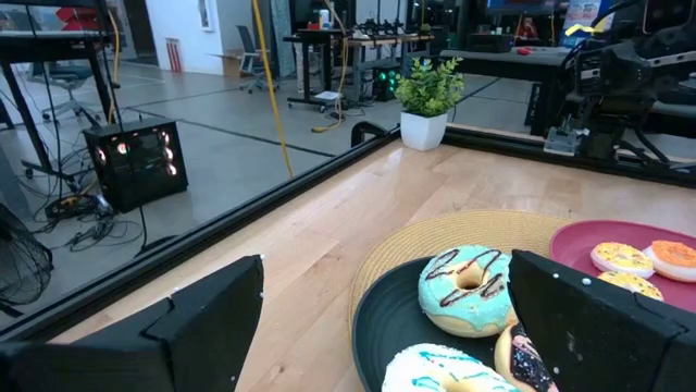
- Can you tell me whether the spot at (491, 302) or the spot at (343, 69) is closer to the camera?
- The spot at (491, 302).
- Can you tell me whether the spot at (324, 198) or the spot at (223, 184) is closer to the camera?
- The spot at (324, 198).
- Can you tell me whether the spot at (251, 183) or the spot at (189, 130) is closer to the camera?
- The spot at (251, 183).
- How far into the scene is the spot at (308, 69), counting from the camera? Give it in feet.
- 15.4 feet.
- What is the Euclidean distance between the spot at (189, 130) and the spot at (491, 302)? Give it in feet.
- 13.8 feet.
